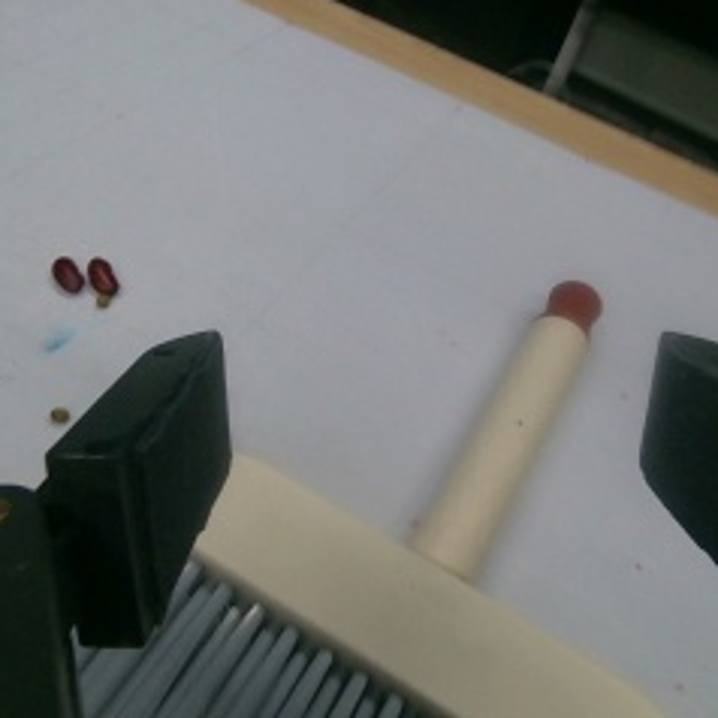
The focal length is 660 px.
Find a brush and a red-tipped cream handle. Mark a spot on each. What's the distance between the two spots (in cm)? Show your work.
Brush: at (351, 595), depth ≈ 16.3 cm
Red-tipped cream handle: at (514, 426), depth ≈ 23.2 cm
Gap across the image ≈ 6.4 cm
Depth gap = 23.2 - 16.3 = 6.9 cm
Total distance = sqrt(gap across the image^2 + depth gap^2) = sqrt(6.4^2 + 6.9^2) = 9.4 cm
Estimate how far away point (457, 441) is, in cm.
22.7
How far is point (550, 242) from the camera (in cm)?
31.7
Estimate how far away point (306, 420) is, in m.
0.218
